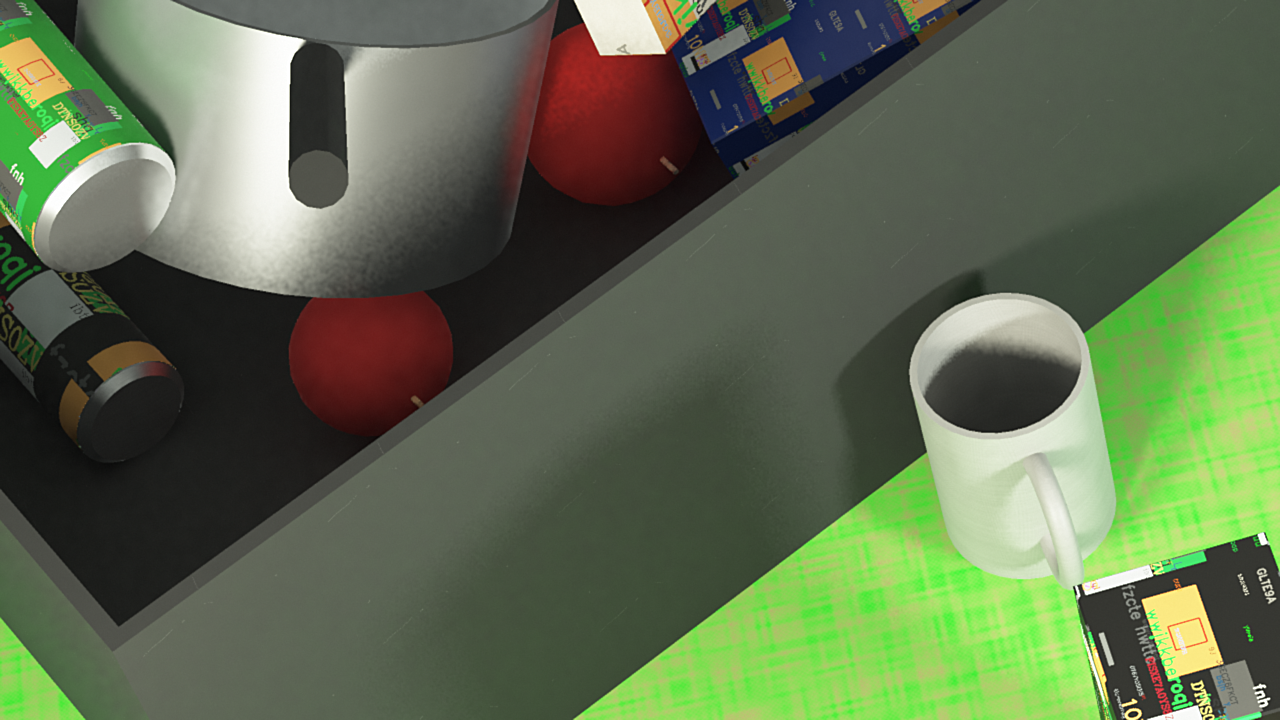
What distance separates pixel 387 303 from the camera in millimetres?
1782

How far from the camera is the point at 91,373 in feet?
5.934

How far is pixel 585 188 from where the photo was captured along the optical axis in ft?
6.018

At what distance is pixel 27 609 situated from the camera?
1.686 m

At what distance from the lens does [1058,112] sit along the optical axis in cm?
167.9

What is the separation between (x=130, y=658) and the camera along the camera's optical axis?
1524mm

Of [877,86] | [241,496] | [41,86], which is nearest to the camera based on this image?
[877,86]

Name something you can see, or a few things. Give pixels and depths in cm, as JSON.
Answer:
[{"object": "mug", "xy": [1027, 474], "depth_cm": 166.3}]

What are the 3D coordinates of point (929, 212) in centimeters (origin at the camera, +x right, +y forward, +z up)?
(11.3, 166.6, 5.8)

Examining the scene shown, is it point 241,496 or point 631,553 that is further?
point 241,496

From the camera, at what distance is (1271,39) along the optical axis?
1.742 meters

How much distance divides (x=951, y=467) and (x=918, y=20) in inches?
7.38

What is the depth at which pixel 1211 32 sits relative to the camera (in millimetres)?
1712

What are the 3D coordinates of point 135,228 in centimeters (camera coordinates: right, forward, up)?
(-20.5, 172.4, 5.3)

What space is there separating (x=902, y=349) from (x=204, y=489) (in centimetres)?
32.0

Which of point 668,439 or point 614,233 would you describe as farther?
point 614,233

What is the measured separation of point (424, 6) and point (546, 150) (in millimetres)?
98

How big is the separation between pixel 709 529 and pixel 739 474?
2.7 centimetres
